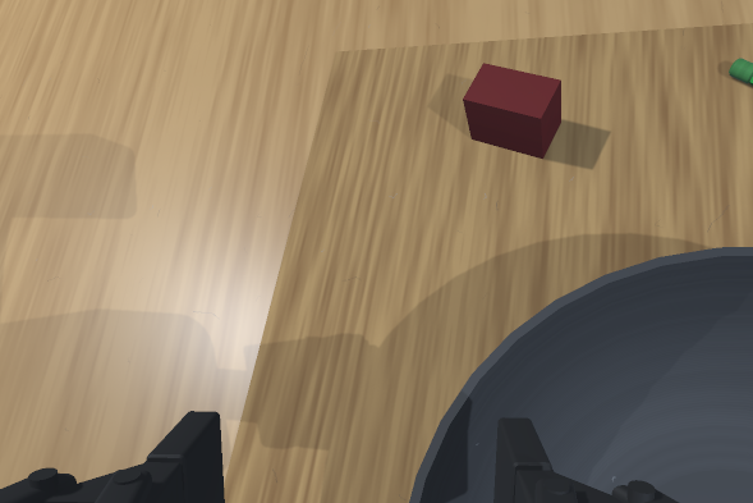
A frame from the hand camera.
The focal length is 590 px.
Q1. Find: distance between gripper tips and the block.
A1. About 6.6 inches straight-line.

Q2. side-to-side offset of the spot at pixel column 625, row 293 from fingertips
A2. 3.1 inches to the right, roughly.

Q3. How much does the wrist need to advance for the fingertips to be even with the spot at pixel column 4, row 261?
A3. Still 7.3 inches.

